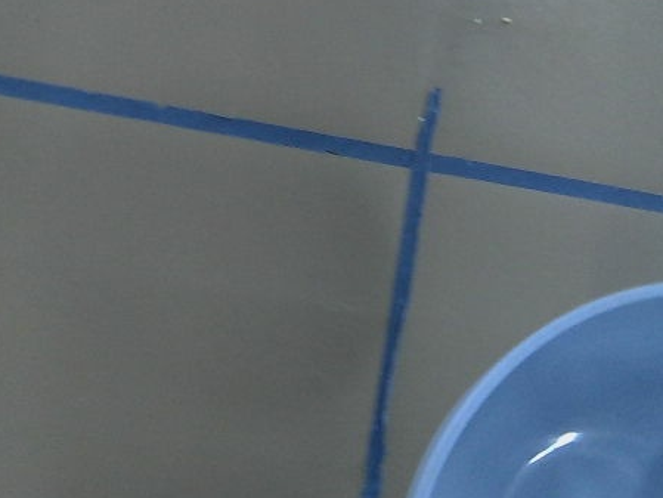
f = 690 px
Camera-to-surface at column 239, row 384 range? Approx. 33.1 centimetres.
depth of the surface at column 383, row 138 Approx. 35.0 centimetres.
From this vantage point, how far off is the surface at column 612, row 102? Approx. 37.1 centimetres.
Is the surface at column 332, row 275 at less than 20 centimetres from the camera? (yes/no) No.
Do you think the surface at column 251, row 365 or the surface at column 532, row 492 is closer to the camera? The surface at column 532, row 492.
Compute the depth of the surface at column 390, row 164 in camera coordinates. Approx. 34.9 centimetres.
